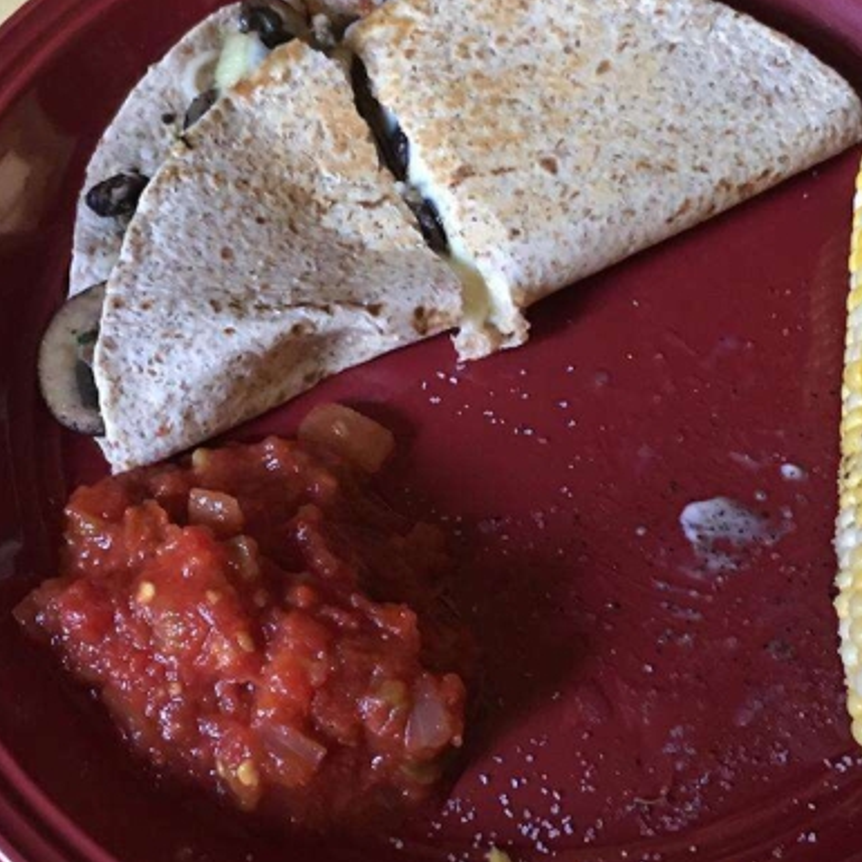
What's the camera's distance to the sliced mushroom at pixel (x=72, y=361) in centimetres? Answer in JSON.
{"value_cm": 40.1}
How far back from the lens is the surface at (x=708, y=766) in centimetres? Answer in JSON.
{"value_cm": 37.0}
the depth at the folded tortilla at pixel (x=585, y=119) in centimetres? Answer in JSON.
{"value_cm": 41.3}
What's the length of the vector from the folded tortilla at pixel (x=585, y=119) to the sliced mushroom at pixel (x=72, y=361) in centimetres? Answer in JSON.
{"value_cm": 11.6}
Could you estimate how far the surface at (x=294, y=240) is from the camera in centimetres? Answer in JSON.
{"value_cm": 40.6}
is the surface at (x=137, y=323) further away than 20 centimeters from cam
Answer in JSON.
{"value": true}
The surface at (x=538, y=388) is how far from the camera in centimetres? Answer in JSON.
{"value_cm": 40.5}
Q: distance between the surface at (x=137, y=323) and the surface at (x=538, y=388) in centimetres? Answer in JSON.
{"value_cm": 8.1}
